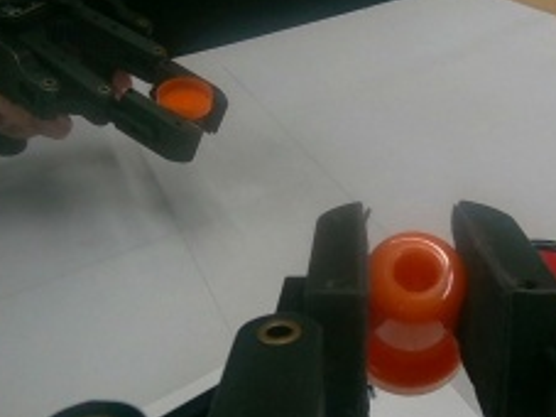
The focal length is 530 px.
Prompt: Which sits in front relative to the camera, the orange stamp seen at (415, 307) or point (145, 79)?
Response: the orange stamp seen at (415, 307)

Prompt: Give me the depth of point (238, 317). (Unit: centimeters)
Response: approx. 24.9 cm

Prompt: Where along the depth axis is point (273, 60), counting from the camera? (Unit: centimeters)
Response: approx. 47.3 cm

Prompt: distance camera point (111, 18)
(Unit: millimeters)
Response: approx. 300 mm

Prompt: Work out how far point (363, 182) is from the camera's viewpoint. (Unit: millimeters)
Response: approx. 314 mm

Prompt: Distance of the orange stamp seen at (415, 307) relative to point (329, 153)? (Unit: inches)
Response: approx. 10.7 in

